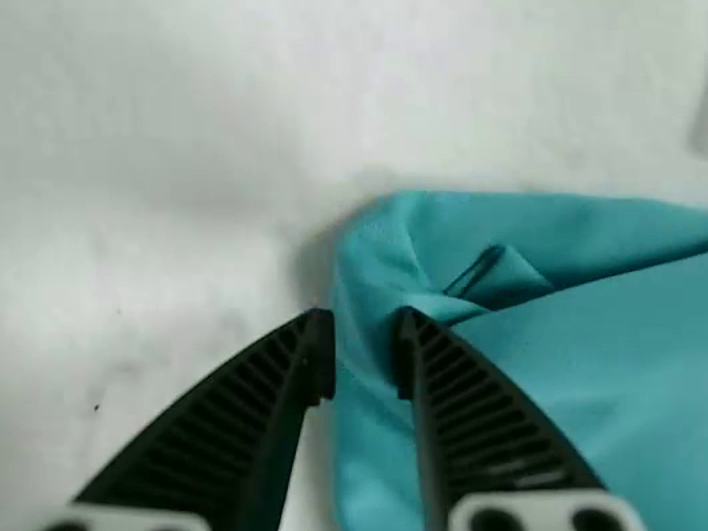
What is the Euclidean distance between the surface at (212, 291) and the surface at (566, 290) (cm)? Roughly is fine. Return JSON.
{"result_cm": 9}
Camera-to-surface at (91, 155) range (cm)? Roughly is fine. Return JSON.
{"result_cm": 15}
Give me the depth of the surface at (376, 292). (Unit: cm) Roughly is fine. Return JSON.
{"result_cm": 14}
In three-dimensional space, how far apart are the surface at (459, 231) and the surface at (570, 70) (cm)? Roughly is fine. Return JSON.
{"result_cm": 5}
